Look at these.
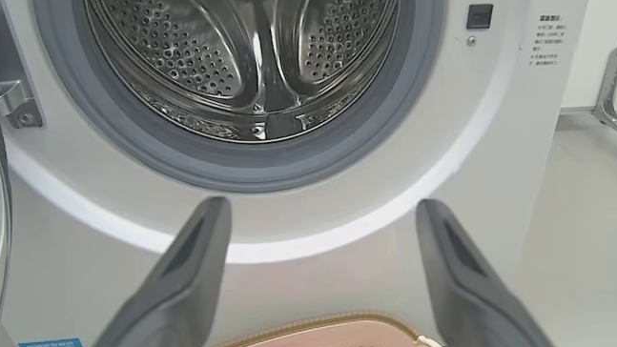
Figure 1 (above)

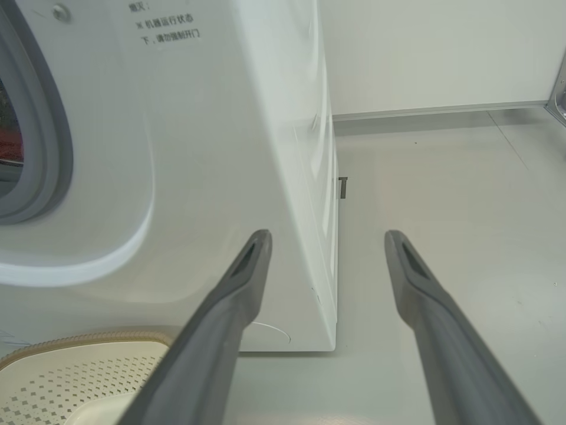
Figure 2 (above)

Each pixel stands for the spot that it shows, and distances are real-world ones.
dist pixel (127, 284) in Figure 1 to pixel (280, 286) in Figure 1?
That's roughly 0.156 metres.

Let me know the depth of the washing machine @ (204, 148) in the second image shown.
Maybe 0.188 metres.

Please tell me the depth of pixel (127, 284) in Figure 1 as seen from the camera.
It's about 0.475 metres away.

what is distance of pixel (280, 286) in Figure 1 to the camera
Somewhere near 0.513 metres.

